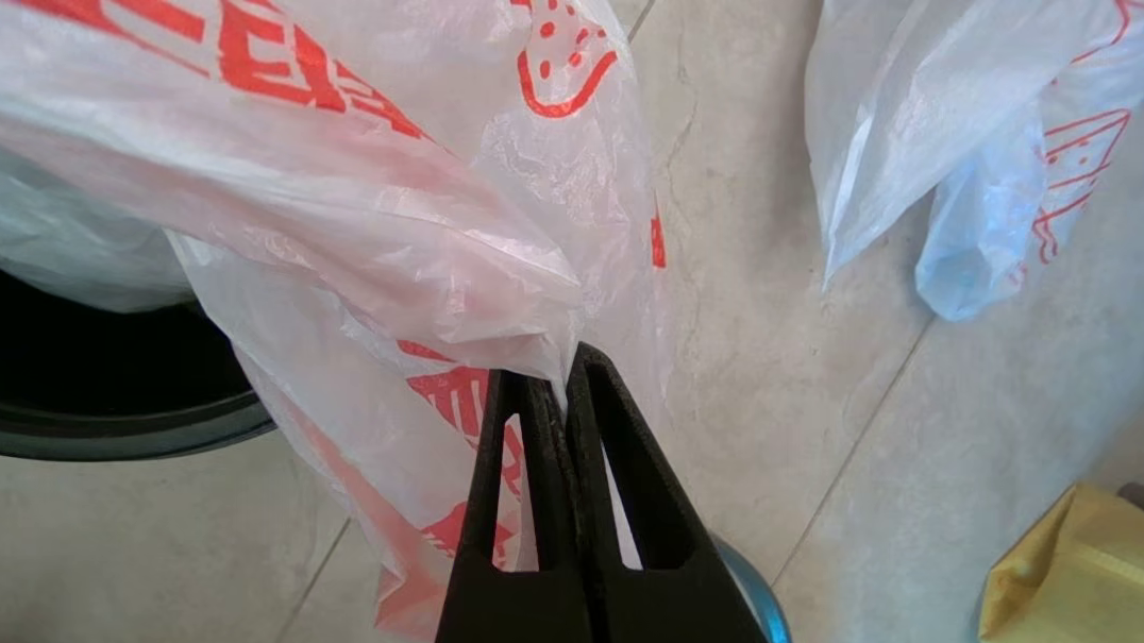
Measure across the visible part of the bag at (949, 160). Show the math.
True size ≈ 18.7 cm
Endpoints: (811, 160), (1109, 160)
Size in the image = 1109 − 811 = 298 px
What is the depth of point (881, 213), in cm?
39.3
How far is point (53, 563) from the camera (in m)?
0.459
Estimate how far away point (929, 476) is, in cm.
52.1
